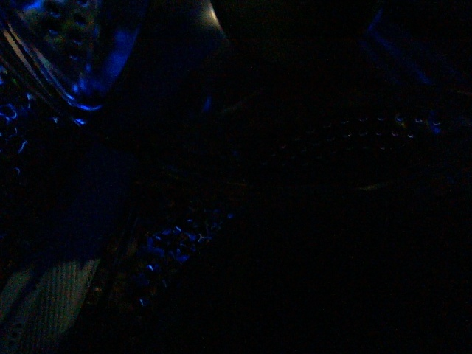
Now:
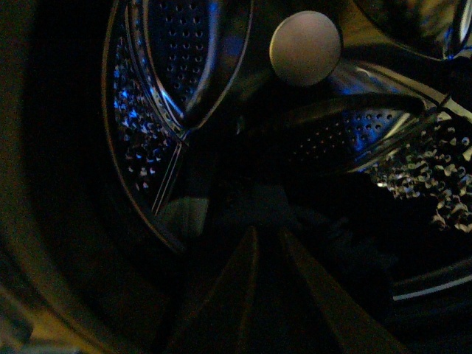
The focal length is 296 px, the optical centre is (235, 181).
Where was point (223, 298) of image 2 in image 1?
on the gripper
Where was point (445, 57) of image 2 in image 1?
out of view
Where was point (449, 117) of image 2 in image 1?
out of view
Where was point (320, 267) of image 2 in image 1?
on the gripper
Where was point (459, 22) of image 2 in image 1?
out of view
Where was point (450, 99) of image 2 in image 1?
out of view
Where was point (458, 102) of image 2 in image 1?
out of view
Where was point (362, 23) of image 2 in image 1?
out of view
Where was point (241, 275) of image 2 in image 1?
on the gripper
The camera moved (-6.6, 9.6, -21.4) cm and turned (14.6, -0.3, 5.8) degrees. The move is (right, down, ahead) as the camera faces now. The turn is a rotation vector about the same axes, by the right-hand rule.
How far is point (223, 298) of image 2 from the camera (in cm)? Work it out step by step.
Match in image 1: it moves with the camera, so can't triangulate
Estimated depth: about 6.5 cm
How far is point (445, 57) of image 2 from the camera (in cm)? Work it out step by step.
Match in image 1: out of view, so can't triangulate
Estimated depth: about 43.9 cm
